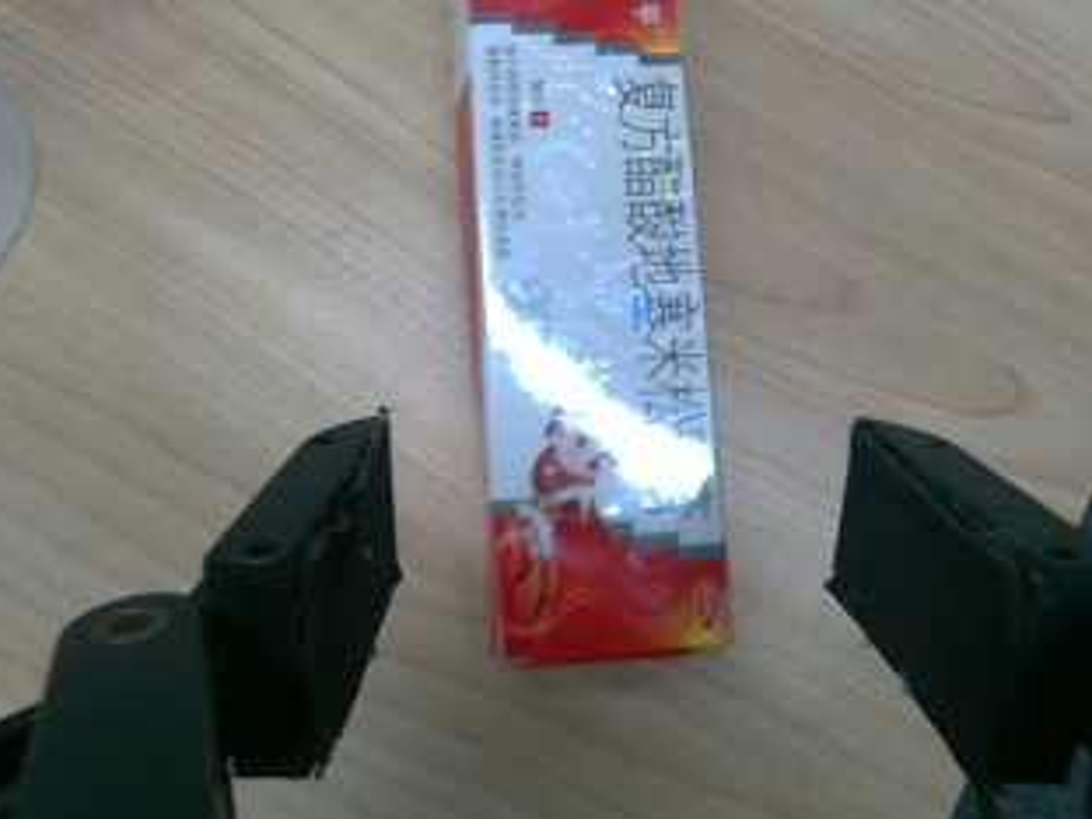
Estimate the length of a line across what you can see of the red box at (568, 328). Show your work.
Physical size ≈ 4.1 cm
Edges: (472, 336), (703, 317)
Size in pixels = √((703 − 472)² + (336 − 317)²) = 232 px
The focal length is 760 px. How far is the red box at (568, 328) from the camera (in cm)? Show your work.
Distance from the camera = focal length × physical size / size in pixels = 760 × 4.1 / 232 = 13.4 cm
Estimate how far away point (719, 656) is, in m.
0.150
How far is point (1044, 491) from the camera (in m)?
0.158
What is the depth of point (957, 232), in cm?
16.4
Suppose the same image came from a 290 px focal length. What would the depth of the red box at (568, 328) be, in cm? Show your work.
Distance from the camera = focal length × physical size / size in pixels = 290 × 4.1 / 232 = 5.1 cm
